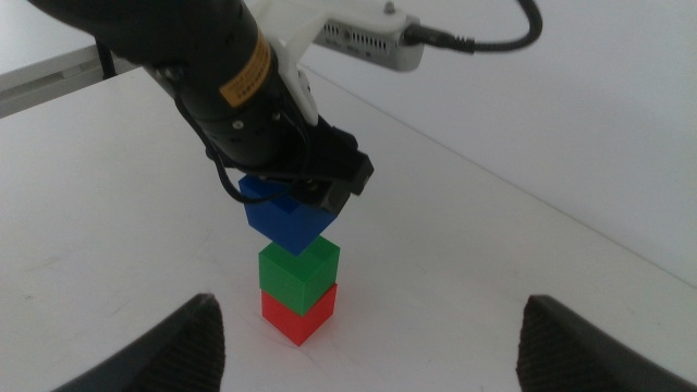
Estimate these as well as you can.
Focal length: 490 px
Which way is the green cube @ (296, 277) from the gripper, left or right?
left
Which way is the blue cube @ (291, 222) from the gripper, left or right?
left
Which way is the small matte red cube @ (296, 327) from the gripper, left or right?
left
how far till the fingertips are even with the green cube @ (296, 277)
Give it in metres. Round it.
0.26 m
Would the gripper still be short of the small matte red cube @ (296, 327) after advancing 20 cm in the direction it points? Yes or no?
yes
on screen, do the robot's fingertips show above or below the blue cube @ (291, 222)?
below
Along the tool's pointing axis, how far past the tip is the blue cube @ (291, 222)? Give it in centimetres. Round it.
22 cm
